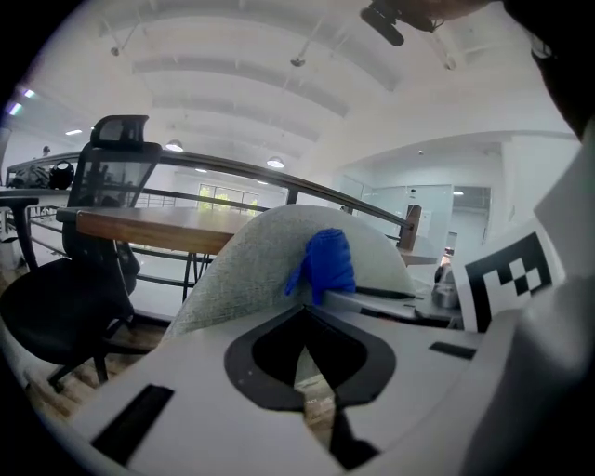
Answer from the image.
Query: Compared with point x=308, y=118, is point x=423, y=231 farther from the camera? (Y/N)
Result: N
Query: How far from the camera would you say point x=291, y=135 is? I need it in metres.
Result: 3.90 m
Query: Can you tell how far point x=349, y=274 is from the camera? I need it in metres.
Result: 0.15 m
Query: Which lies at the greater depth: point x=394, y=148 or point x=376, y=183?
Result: point x=376, y=183
